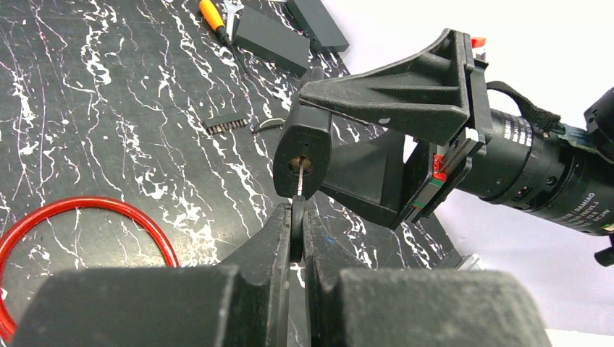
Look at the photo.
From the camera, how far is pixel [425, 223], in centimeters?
67.8 centimeters
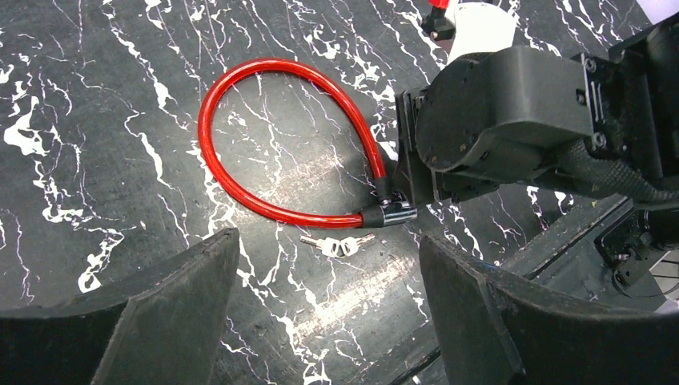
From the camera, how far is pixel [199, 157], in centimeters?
34.7 centimeters
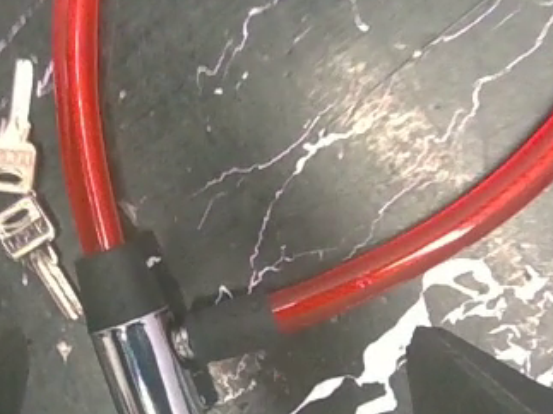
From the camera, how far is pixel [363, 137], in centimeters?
22.5 centimeters
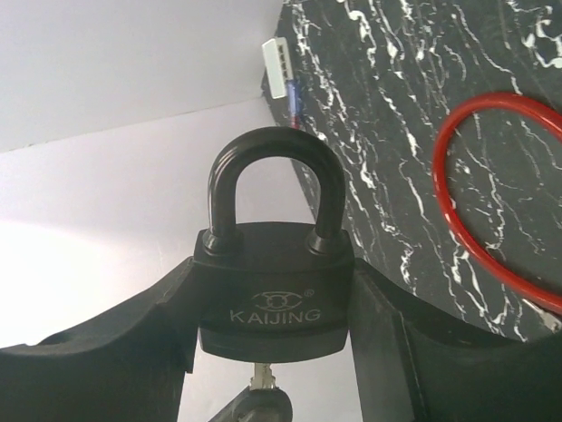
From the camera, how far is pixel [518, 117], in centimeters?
32.8 centimeters
